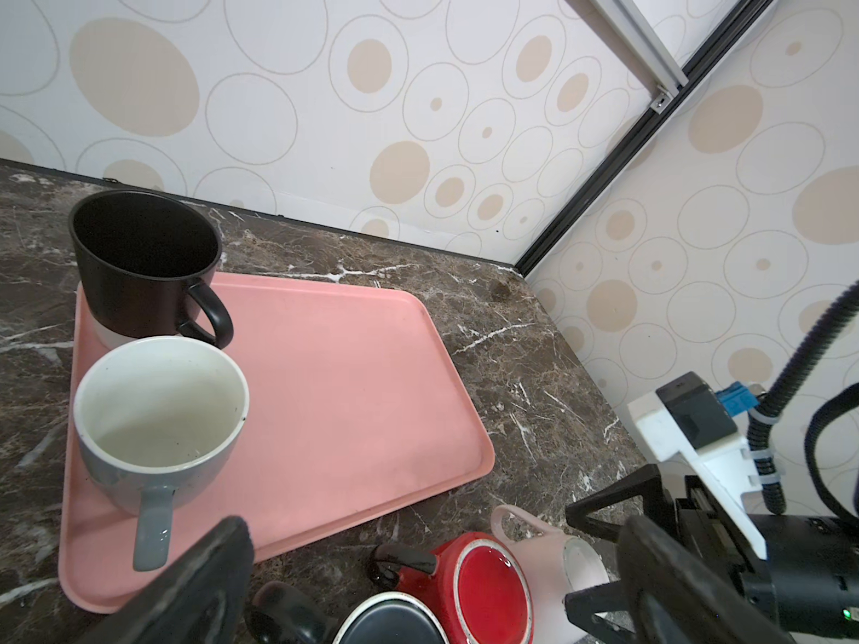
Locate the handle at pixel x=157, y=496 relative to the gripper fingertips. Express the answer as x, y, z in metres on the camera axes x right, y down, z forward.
(-0.141, 0.031, 0.093)
